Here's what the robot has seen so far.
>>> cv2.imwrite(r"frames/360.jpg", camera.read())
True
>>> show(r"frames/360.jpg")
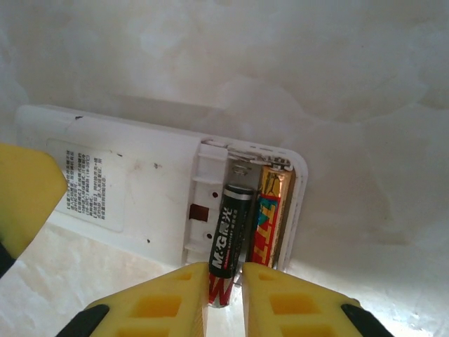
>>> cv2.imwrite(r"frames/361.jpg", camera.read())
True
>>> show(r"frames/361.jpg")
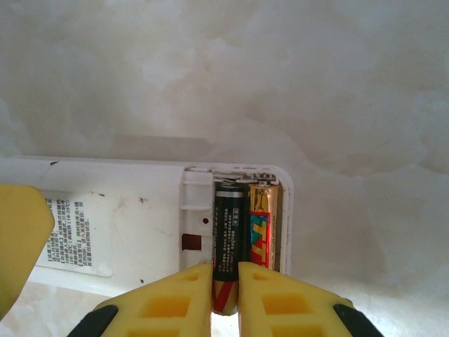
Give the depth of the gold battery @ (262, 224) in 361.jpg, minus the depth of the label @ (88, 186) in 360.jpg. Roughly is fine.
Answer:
-0.02 m
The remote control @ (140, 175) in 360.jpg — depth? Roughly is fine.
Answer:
0.10 m
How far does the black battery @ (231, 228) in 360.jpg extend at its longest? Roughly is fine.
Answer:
0.04 m
